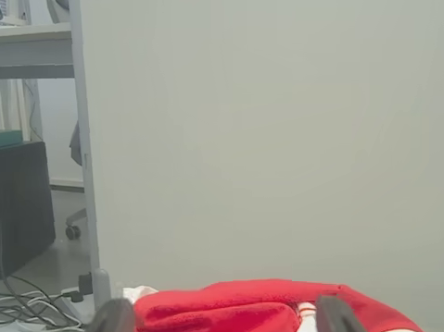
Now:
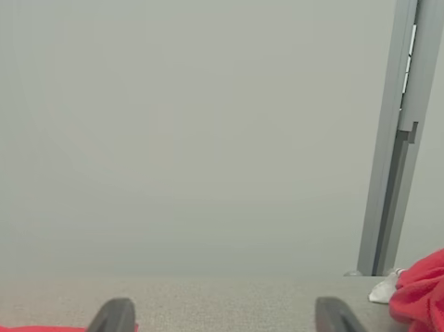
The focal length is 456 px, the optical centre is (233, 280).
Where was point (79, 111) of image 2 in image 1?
[315, 163]
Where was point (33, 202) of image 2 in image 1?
[260, 238]
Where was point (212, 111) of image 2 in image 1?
[443, 169]
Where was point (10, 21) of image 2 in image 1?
[270, 87]
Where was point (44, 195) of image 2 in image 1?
[270, 233]
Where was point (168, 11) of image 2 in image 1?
[413, 78]
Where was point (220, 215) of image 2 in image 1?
[434, 270]
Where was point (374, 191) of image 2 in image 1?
out of view
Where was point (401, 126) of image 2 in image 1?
out of view
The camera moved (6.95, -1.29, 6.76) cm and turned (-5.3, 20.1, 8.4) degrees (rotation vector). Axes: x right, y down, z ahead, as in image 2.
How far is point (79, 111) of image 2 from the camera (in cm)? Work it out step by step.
Match in image 1: (315, 163)
Lens distortion: small
Without the rotation = (315, 163) rotated by (5.3, -20.1, -8.4) degrees = (132, 117)
Disparity in x = 132 − 79 = 53 px
Pixels from centre = 132 − 233 = -101 px
Depth = (focal length × move right − pixels from centre × move ahead) / disparity = (456 × 6.95 − (-101) × 6.76) / 53 = (3169.2 − (-682.76)) / 53 = 3851.96 / 53 = 72.7 cm
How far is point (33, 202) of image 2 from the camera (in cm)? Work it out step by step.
Match in image 1: (260, 238)
Lens distortion: small
Without the rotation = (260, 238) rotated by (5.3, -20.1, -8.4) degrees = (86, 200)
Disparity in x = 86 − 33 = 53 px
Pixels from centre = 86 − 233 = -147 px
Depth = (focal length × move right − pixels from centre × move ahead) / disparity = (456 × 6.95 − (-147) × 6.76) / 53 = (3169.2 − (-993.72)) / 53 = 4162.92 / 53 = 78.5 cm
